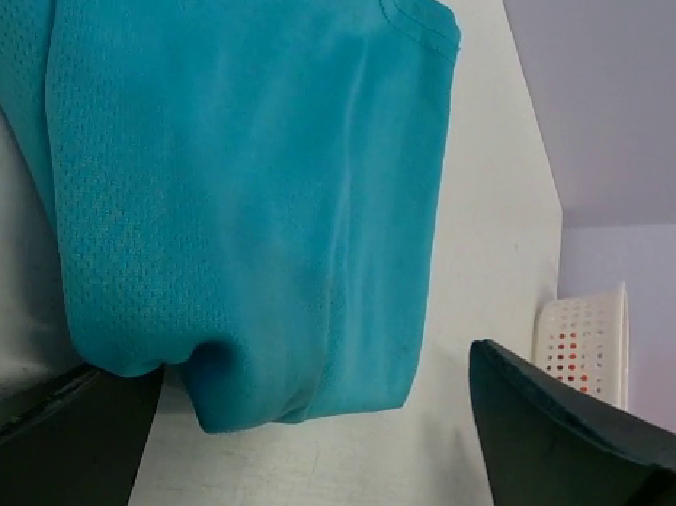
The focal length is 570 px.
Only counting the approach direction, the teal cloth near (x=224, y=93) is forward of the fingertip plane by 5.5 cm.
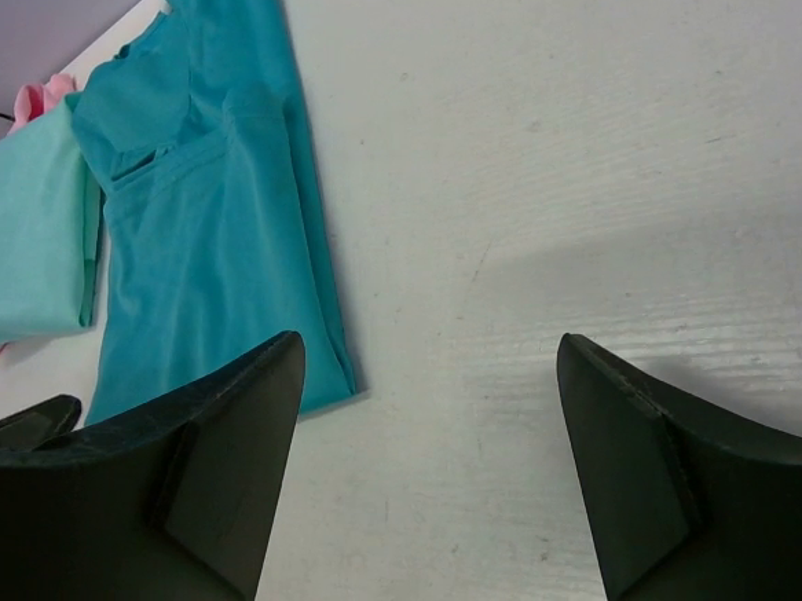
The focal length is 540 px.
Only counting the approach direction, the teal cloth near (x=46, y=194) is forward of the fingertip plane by 25.6 cm.
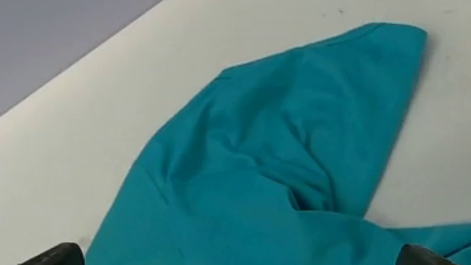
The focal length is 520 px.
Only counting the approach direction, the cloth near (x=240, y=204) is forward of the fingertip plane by 19.8 cm.
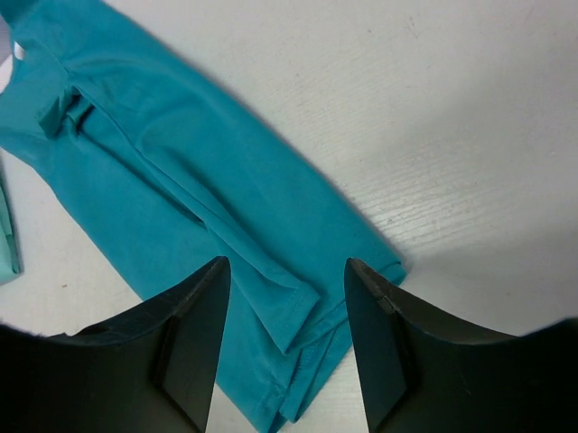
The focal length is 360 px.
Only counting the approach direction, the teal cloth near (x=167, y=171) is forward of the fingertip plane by 14.7 cm.
